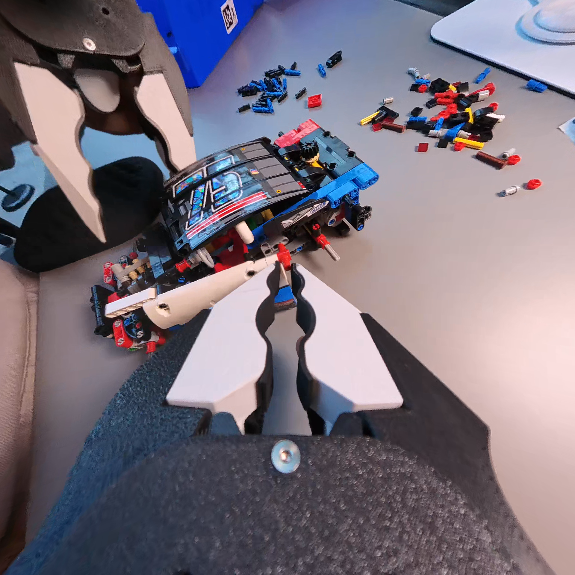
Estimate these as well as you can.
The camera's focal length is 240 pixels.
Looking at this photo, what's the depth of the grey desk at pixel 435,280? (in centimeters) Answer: 17.3 cm, roughly.
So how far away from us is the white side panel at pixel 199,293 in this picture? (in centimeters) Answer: 15.6 cm or so.
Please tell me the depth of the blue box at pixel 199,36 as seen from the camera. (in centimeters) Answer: About 34.4 cm.
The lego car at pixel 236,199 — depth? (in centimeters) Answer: About 15.2 cm from the camera.
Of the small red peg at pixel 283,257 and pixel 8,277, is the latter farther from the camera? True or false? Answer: True.
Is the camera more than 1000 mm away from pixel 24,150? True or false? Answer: True.
